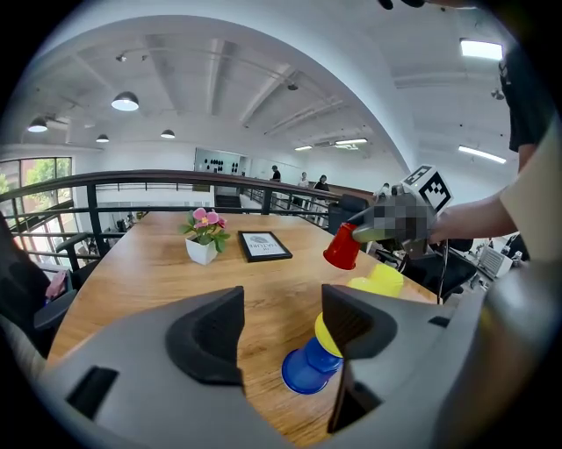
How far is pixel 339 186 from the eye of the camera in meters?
4.789

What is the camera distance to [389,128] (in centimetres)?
147.2

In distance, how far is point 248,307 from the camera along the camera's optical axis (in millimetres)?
231

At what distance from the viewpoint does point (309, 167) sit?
5697mm

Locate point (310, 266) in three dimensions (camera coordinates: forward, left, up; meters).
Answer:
(0.413, -0.095, -0.141)

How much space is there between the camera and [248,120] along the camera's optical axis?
4248 millimetres

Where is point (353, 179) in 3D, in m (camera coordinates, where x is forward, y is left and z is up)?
(4.400, -2.664, 1.622)

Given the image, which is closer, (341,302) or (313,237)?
(341,302)

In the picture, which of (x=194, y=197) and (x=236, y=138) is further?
(x=236, y=138)

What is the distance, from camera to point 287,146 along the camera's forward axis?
560.4 cm

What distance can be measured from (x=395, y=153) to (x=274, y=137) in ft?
16.716

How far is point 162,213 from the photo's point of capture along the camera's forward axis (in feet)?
1.862

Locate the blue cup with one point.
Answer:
[305, 371]

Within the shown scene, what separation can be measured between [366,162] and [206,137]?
6.107m

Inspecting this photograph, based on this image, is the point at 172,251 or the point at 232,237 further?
the point at 232,237

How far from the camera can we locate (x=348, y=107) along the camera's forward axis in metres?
2.543

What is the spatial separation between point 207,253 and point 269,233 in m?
0.308

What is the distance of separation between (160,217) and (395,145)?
3.155 metres
